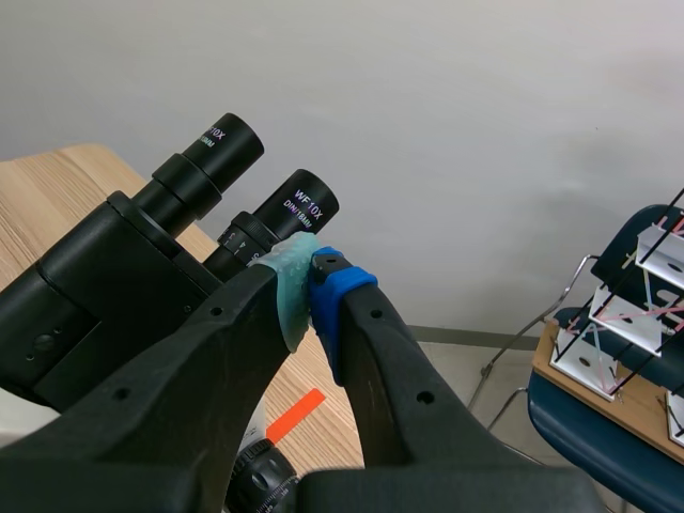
3D dist the eyepiece at (301, 206) to pixel (348, 179) ... 37 in
the eyepiece at (301, 206)/pixel (445, 51) closer to camera ... the eyepiece at (301, 206)
farther item, pixel (638, 66) vs pixel (618, 182) ... pixel (618, 182)
measured depth of pixel (348, 179) ... 43 in
pixel (540, 374) observed depth ... 40 in
pixel (663, 393) depth ... 40 in
